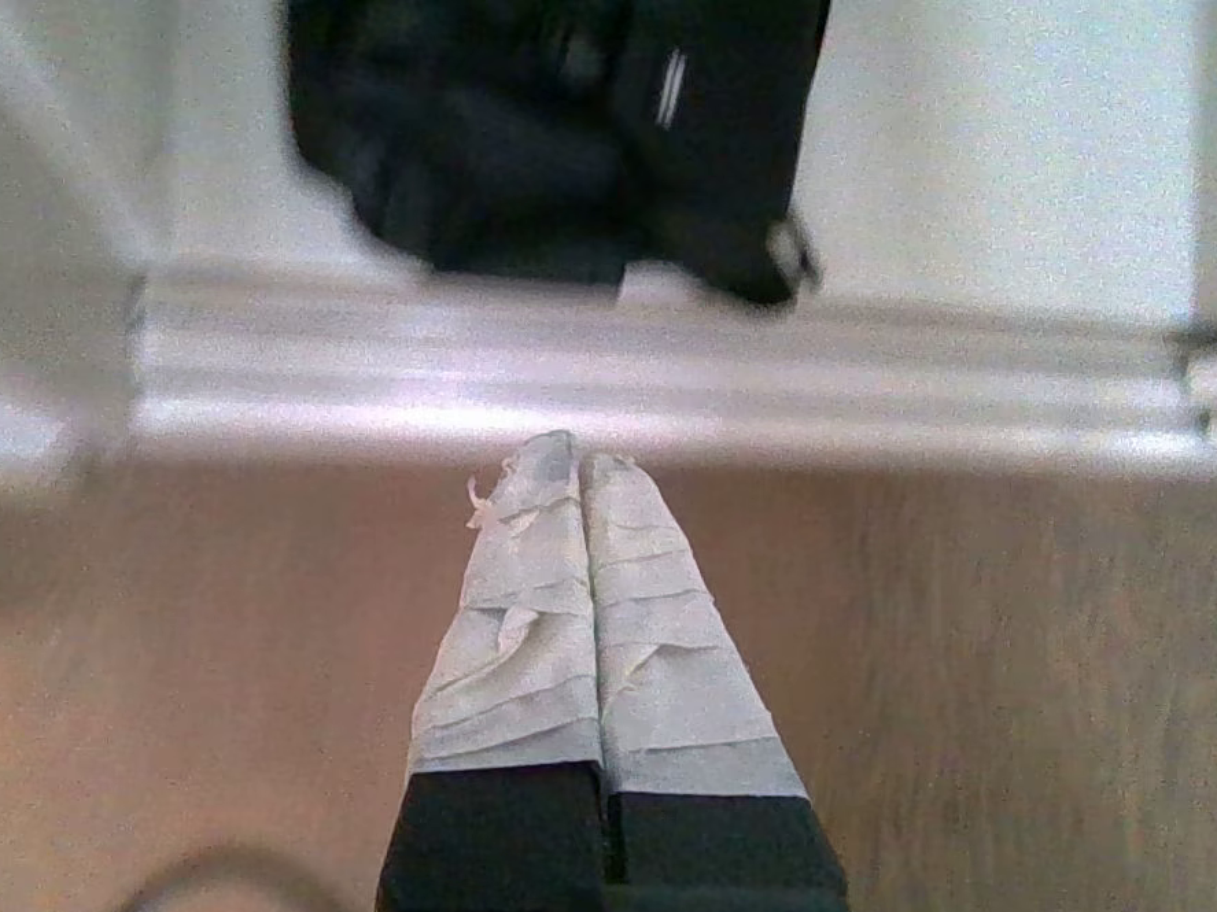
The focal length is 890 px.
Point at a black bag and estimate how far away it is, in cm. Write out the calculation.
Location: (556, 139)
Edges: (299, 151), (797, 151)
Apparent size = 797 − 299 = 498 px
True size ≈ 31.9 cm
Depth = focal length × true size ÷ apparent size = 890 × 31.9 ÷ 498 = 57.0 cm
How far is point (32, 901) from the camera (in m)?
0.576
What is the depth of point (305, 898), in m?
0.609
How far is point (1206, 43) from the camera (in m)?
0.689
